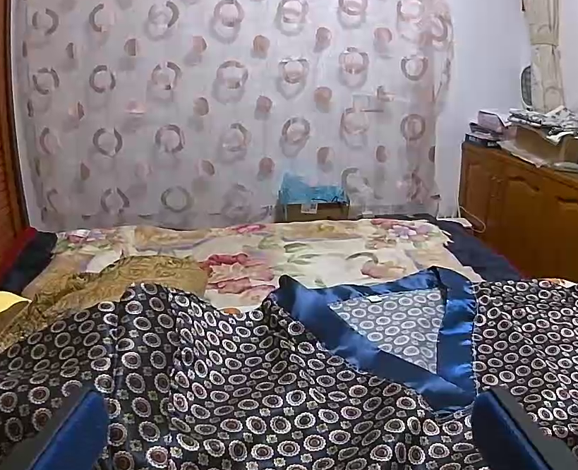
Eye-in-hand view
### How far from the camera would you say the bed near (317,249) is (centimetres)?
about 138.2 cm

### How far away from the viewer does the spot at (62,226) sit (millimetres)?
about 2124 mm

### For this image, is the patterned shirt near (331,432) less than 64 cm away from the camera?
yes

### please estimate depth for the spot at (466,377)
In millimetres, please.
about 353 mm

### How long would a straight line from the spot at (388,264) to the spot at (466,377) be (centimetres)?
about 92.9 cm

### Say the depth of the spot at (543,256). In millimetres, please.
about 1685 mm

